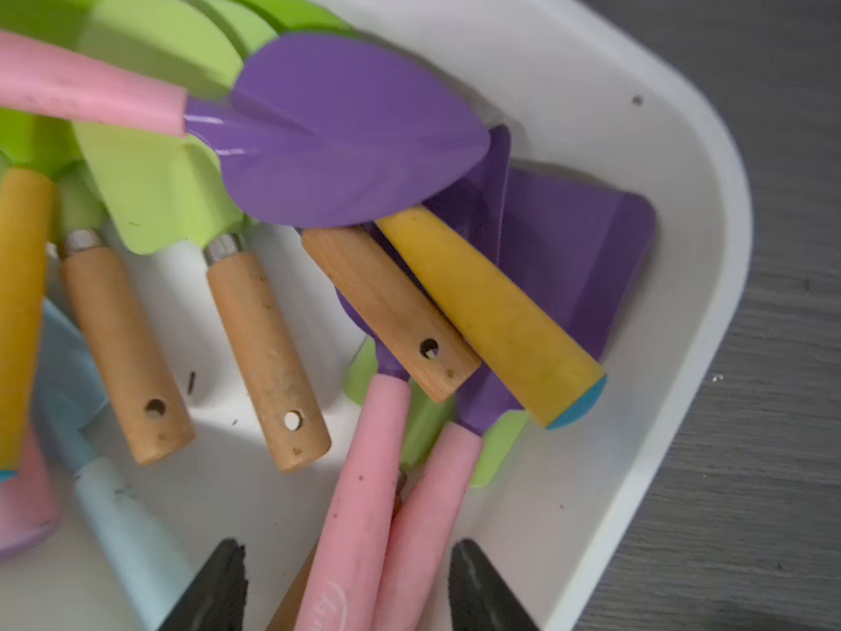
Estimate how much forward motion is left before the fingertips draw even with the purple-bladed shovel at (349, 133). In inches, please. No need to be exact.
4 inches in the pointing direction.
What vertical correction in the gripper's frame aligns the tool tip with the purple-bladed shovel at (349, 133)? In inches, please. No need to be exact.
The gripper should go 3 inches up.
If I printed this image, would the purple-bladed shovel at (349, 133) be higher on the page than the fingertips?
Yes.
